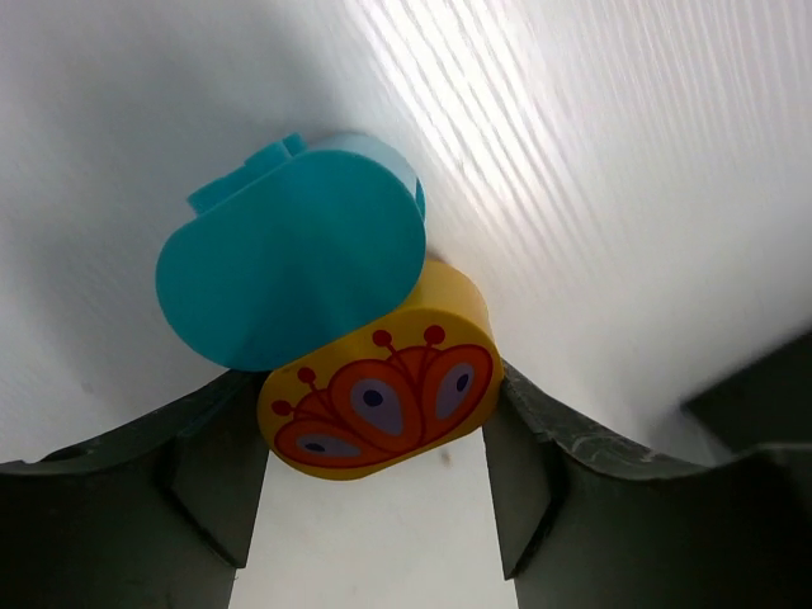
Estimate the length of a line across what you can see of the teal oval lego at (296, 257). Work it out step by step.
Physical span ≈ 4.2 cm
Edge pixels: (246, 161), (338, 338)
Span in the image = √((338 − 246)² + (338 − 161)²) = 199 px
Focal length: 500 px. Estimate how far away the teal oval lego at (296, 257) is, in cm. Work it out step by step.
Depth = focal length × physical span / span in the image = 500 × 4.2 / 199 = 10.6 cm
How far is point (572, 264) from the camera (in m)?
0.160
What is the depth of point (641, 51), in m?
0.134
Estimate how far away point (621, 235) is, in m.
0.158
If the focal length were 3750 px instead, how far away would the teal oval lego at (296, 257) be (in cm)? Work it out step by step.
Depth = focal length × physical span / span in the image = 3750 × 4.2 / 199 = 79.1 cm
